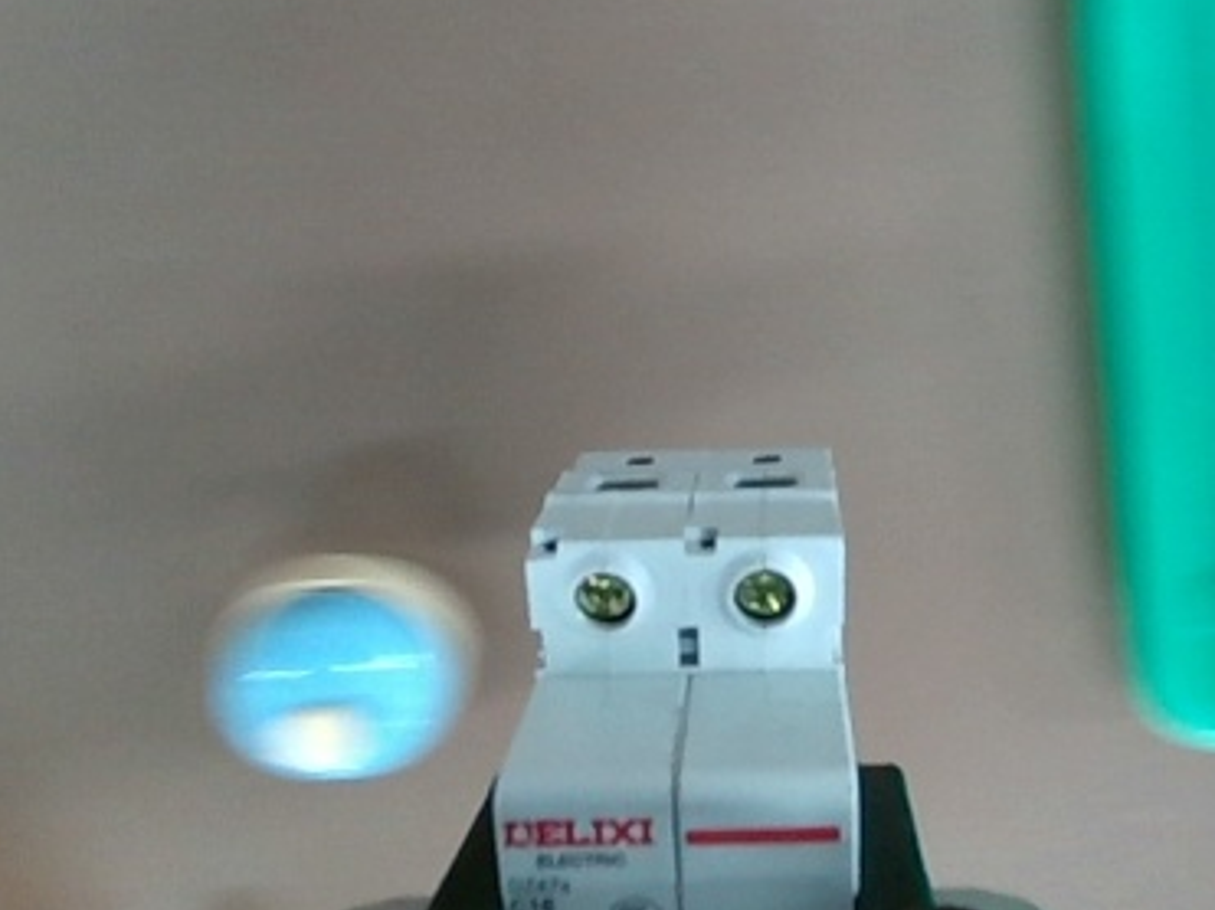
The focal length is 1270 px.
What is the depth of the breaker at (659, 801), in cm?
12.9
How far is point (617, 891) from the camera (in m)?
0.129
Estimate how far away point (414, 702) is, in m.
0.351
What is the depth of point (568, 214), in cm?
32.6
